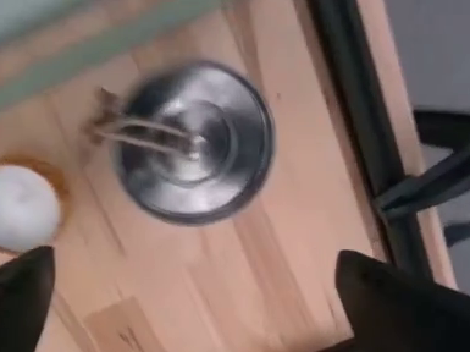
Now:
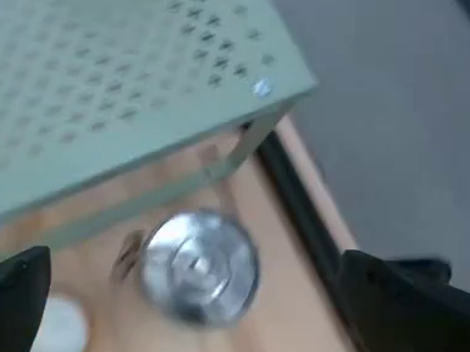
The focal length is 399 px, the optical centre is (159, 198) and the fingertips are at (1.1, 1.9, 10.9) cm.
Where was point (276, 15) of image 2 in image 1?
out of view
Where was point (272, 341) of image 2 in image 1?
[277, 210]
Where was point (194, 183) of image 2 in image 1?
[200, 6]
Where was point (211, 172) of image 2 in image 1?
out of view
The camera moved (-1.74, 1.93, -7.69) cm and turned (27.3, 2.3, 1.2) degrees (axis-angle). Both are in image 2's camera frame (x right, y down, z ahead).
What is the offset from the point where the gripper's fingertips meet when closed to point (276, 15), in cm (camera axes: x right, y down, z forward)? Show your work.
In image 1: out of view, so can't triangulate
Estimated depth ≈ 21.3 cm
Right of the camera = (x − centre x) × depth ÷ focal length = (276 − 159) × 21.3 ÷ 399 = 6.2 cm
Down from the camera = (y − centre y) × depth ÷ focal length = (15 − 198) × 21.3 ÷ 399 = -9.8 cm
Offset = (right, down, depth) − fingertips = (6.2, -9.8, 21.3) − (1.1, 1.9, 10.9) = (5.1, -11.7, 10.4) cm
Between the fingers? no
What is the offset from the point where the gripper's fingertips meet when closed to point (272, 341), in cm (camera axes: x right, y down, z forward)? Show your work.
In image 1: (277, 210)
Lens distortion: small
Without the rotation = (277, 210) rotated by (-27.3, -2.3, -1.2) degrees = (277, 415)
Disparity in y = 415 − 341 = 74 px
Pixels from centre = 415 − 198 = 217 px
Depth = (focal length × move down − pixels from centre × move ahead) ÷ disparity = (399 × 1.93 − 217 × (-7.69)) ÷ 74 = (770.07 − (-1668.73)) ÷ 74 = 2438.8 ÷ 74 = 33.0 cm
Right of the camera = (x − centre x) × depth ÷ focal length = (272 − 159) × 33.0 ÷ 399 = 9.3 cm
Down from the camera = (y − centre y) × depth ÷ focal length = (341 − 198) × 33.0 ÷ 399 = 11.8 cm
Offset = (right, down, depth) − fingertips = (9.3, 11.8, 33.0) − (1.1, 1.9, 10.9) = (8.2, 9.9, 22.1) cm
Between the fingers? no
